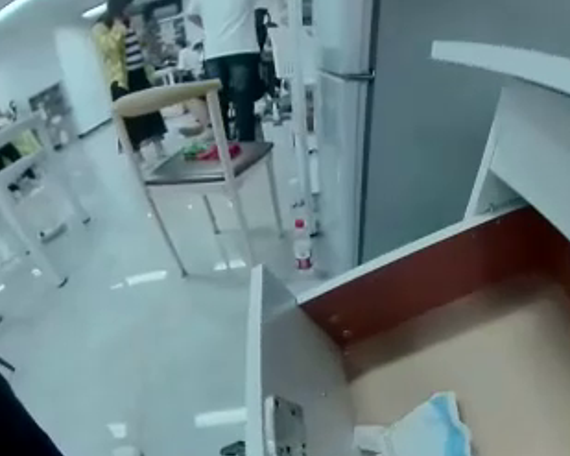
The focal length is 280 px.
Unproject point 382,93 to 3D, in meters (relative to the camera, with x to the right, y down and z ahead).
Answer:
(0.179, -0.277, 0.545)

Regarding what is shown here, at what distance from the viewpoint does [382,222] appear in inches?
28.06

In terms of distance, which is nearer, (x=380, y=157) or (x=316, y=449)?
(x=316, y=449)

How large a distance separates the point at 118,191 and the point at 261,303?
2545 mm

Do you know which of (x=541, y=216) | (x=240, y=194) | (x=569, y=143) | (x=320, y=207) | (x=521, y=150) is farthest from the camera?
(x=240, y=194)

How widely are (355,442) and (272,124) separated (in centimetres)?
255.7

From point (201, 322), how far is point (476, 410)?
3.369 feet

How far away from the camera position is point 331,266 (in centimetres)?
111.1

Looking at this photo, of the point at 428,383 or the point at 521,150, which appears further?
the point at 428,383

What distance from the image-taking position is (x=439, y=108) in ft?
1.83

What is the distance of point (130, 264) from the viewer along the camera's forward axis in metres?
1.46

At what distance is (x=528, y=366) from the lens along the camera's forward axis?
0.614ft

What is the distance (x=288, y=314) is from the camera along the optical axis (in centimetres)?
26.4

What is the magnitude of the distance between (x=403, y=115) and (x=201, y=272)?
1053 mm

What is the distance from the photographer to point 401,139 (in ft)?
1.96

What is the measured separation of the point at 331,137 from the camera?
750 millimetres

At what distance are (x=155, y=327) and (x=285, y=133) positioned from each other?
1945mm

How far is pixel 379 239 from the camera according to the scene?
0.74m

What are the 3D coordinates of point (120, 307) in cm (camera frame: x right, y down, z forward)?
(-75.9, 31.1, 121.0)

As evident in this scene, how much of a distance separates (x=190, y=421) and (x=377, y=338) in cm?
74.1

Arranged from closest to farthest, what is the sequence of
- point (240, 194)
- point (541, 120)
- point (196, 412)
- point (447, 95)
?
point (541, 120) < point (447, 95) < point (196, 412) < point (240, 194)

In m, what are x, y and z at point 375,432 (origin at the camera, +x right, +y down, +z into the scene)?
(0.083, 0.199, 0.214)

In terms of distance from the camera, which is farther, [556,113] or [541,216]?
[541,216]
